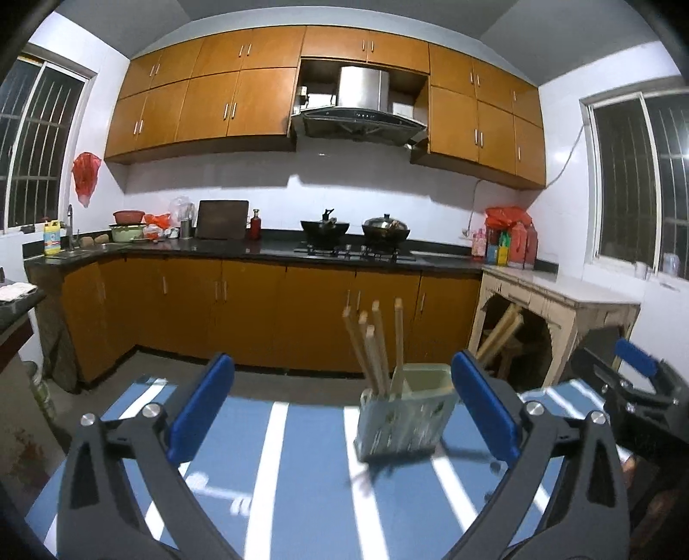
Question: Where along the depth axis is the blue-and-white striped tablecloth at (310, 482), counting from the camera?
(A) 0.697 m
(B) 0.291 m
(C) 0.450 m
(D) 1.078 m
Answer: (B) 0.291 m

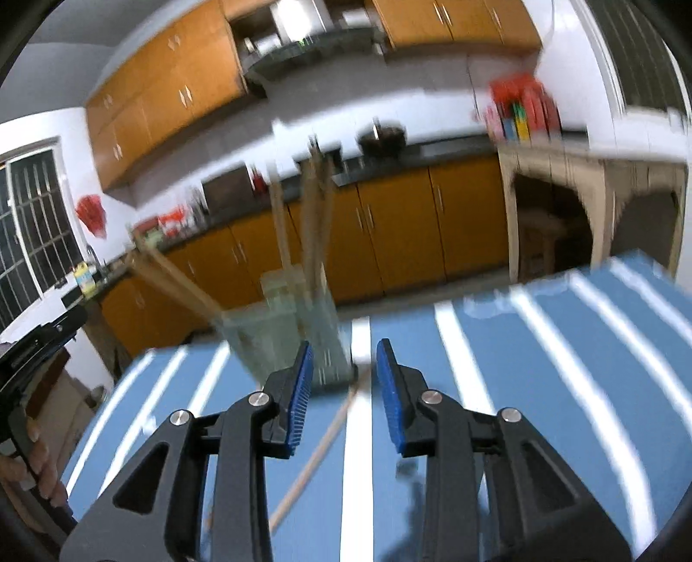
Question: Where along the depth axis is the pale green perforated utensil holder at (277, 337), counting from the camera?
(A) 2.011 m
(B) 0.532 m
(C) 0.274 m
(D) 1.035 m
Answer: (C) 0.274 m

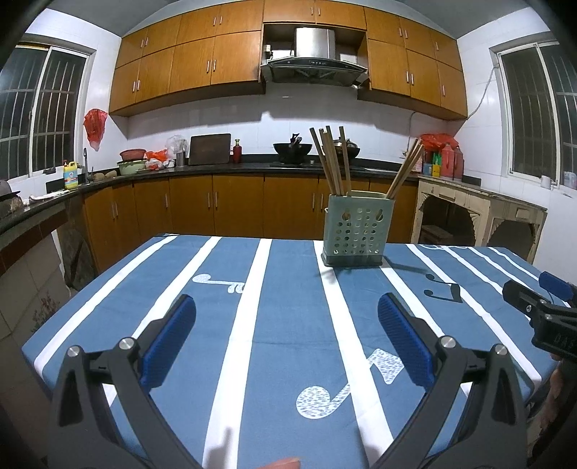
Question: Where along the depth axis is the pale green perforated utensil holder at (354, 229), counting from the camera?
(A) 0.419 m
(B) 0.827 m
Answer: (A) 0.419 m

